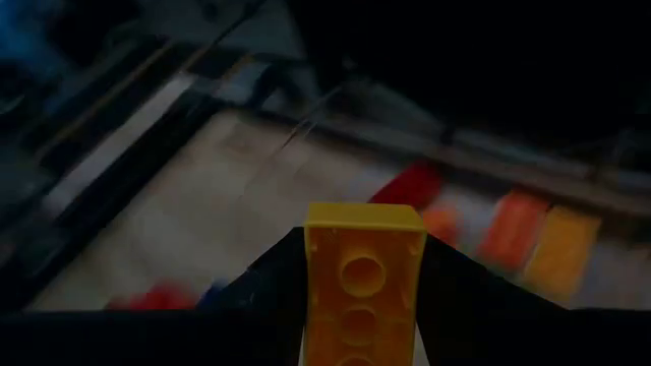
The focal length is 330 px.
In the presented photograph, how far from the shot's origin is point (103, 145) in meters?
0.565

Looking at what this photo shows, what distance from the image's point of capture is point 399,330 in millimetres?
90

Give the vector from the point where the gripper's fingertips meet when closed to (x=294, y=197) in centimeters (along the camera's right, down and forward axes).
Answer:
(-4.8, -0.3, 27.7)

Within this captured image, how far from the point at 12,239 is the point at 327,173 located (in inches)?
18.13

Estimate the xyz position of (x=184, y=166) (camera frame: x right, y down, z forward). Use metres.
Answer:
(-0.209, -0.027, 0.483)

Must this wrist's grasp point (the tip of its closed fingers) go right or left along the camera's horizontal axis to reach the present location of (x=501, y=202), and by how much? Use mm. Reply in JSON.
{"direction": "right", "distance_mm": 140}

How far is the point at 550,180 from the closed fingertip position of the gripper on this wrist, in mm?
228

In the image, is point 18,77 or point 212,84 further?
point 18,77

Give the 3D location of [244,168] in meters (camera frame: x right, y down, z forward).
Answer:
(-0.110, -0.022, 0.441)

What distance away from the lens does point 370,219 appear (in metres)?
0.088

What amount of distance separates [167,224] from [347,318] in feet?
1.300

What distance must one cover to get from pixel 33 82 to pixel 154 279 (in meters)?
2.832

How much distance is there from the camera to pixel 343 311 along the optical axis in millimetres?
89

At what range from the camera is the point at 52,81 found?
2393 mm

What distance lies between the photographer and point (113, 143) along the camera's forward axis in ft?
1.837

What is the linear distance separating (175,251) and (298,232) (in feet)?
1.131

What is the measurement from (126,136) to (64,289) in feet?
0.854

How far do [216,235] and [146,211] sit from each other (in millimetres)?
132

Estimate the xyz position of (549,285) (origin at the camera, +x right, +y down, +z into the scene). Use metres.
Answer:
(0.162, 0.073, 0.238)

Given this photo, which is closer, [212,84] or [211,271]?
[211,271]

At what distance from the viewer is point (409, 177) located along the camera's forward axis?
32.8 cm

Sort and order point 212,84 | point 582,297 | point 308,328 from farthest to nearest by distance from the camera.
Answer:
point 212,84 > point 582,297 > point 308,328

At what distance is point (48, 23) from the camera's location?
7.439ft

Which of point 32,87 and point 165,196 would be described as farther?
point 32,87

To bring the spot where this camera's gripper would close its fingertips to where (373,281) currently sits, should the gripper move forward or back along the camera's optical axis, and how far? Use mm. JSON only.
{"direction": "back", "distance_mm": 23}

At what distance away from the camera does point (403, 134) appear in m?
0.355

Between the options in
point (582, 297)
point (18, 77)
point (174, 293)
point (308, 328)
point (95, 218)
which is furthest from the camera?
point (18, 77)
